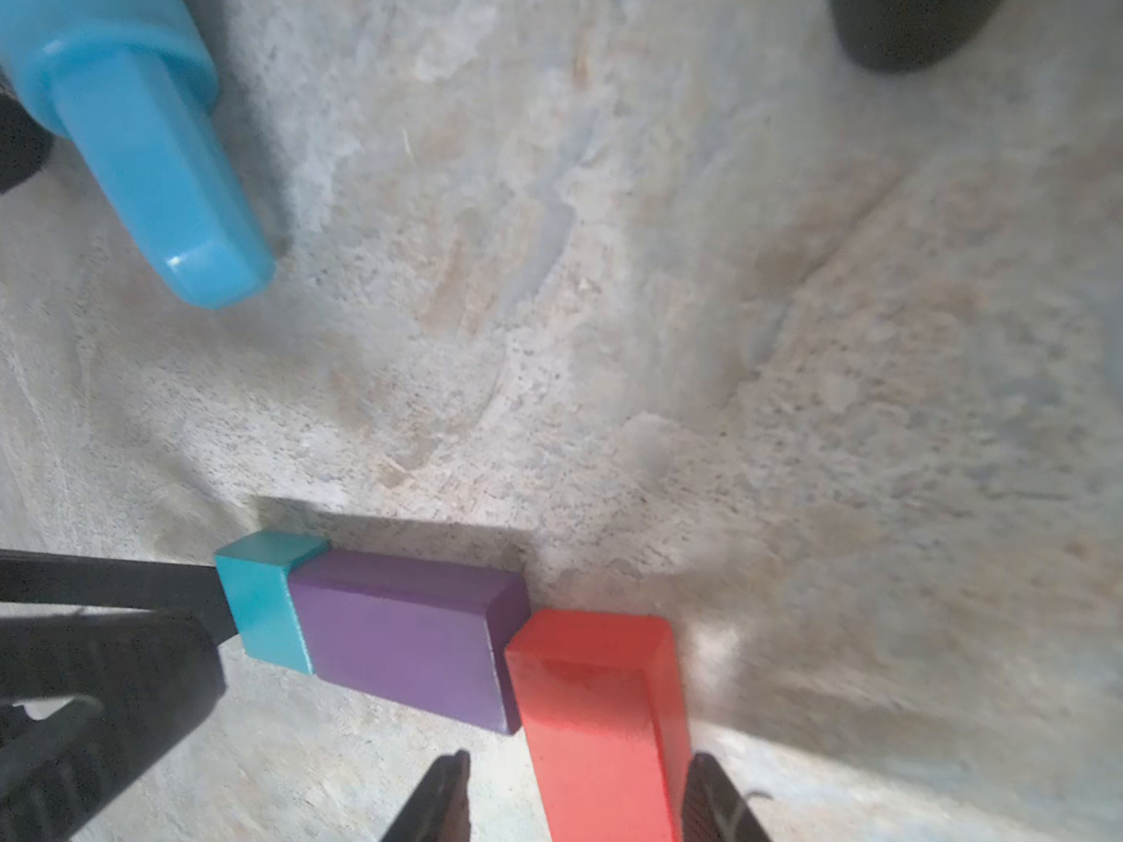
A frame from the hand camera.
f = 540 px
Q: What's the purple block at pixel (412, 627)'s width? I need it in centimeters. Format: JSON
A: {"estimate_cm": 3.1}
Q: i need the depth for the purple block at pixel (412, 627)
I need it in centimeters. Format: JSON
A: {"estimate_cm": 11.5}
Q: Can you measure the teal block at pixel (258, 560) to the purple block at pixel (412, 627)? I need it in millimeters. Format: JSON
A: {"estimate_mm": 51}
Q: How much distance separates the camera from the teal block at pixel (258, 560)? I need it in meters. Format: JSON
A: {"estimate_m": 0.135}
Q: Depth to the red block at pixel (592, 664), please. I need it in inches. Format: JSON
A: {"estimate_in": 3.7}
